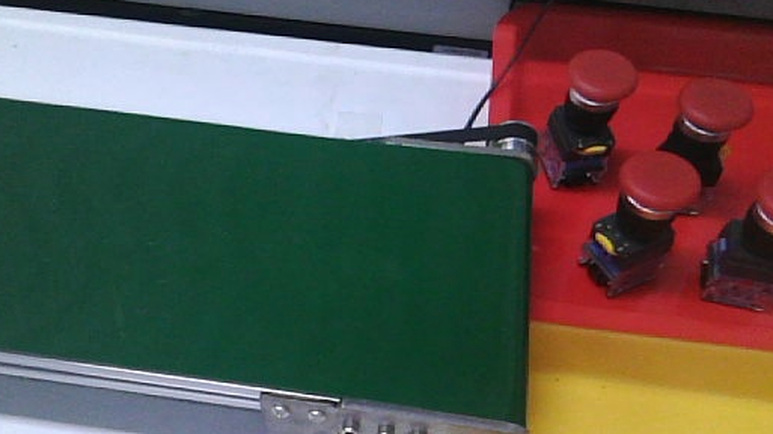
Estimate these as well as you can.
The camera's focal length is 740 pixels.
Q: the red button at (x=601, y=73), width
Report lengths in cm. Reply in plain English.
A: Roughly 3.4 centimetres.
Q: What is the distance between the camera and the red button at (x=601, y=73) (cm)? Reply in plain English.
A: Maybe 40.0 centimetres.
